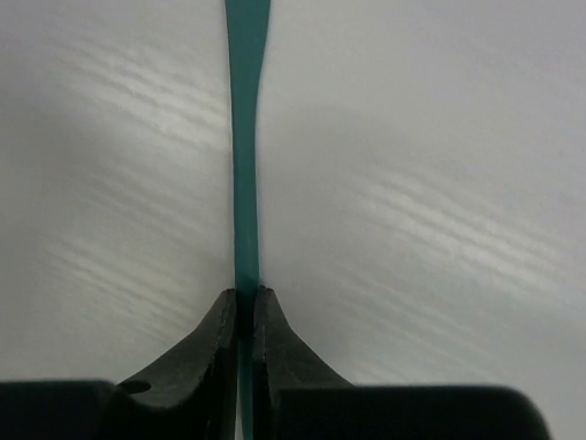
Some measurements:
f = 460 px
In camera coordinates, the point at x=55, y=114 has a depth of 13.4 centimetres.
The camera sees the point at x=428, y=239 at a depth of 14.5 centimetres.
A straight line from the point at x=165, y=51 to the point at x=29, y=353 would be 10.7 centimetres long.
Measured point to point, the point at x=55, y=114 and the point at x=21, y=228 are 3.8 centimetres apart.
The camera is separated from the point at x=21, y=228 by 13.8 centimetres.
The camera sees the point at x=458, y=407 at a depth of 3.4 centimetres.
